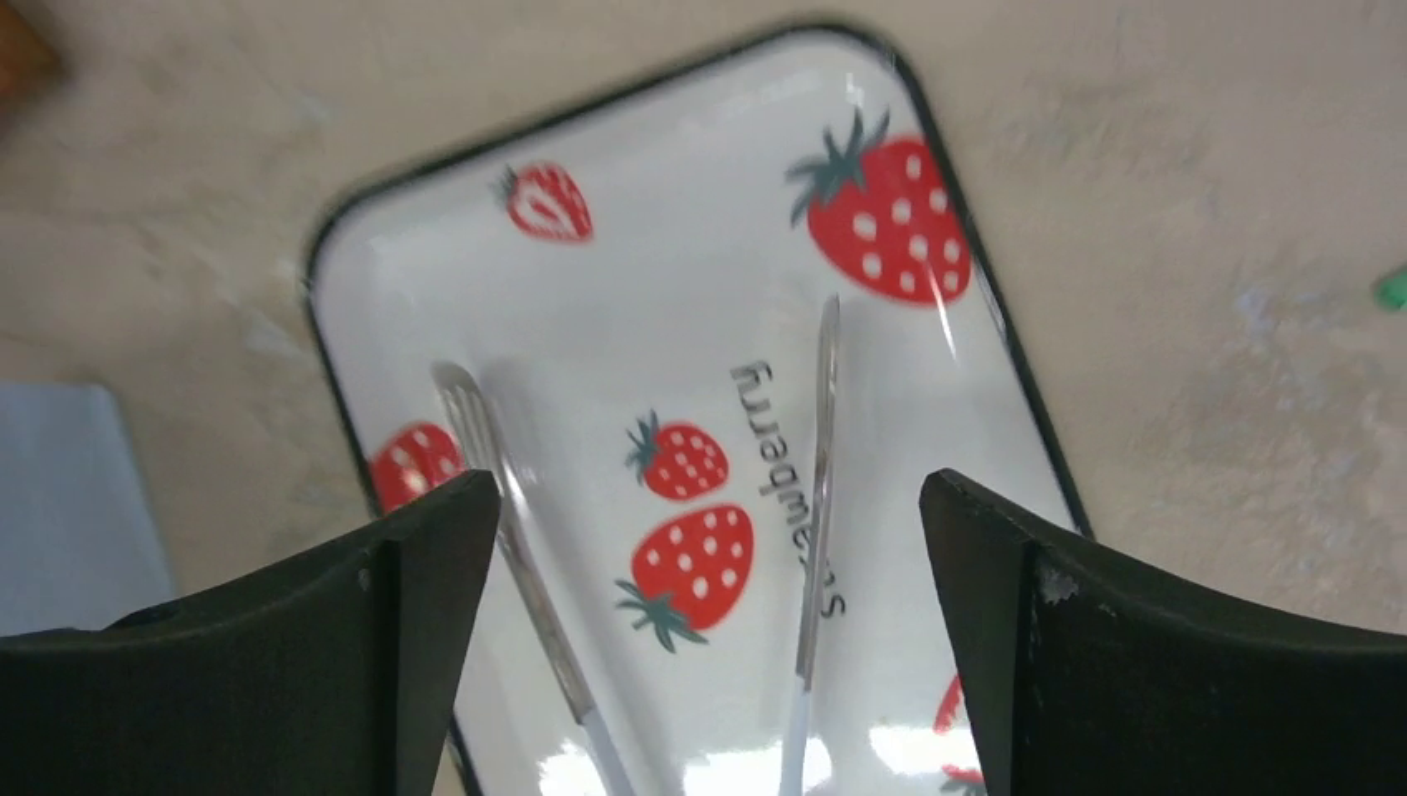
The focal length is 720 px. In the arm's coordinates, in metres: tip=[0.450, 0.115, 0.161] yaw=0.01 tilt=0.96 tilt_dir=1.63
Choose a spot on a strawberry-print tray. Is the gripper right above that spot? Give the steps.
Strawberry-print tray: pixel (608, 257)
Going straight down, the gripper lands at: (741, 469)
Error right in the picture ≈ -0.055 m
Error up in the picture ≈ 0.089 m
Picture right, in the arm's axes = (cos(yaw), sin(yaw)) = (cos(0.01), sin(0.01)) = (1.000, 0.010)
Picture up, in the arm's axes = (-sin(yaw), cos(yaw)) = (-0.010, 1.000)
Move = error right × picture right + error up × picture up = -0.055 × (1.000, 0.010) + 0.089 × (-0.010, 1.000) = (-0.056, 0.088) m
Goal = tip + move = (0.450, 0.115) + (-0.056, 0.088) = (0.394, 0.203) m
Length of the move = √((-0.056)² + 0.088²) = 0.104 m
Lined up (within 0.02 m)? 0.104 ≥ 0.02, so no
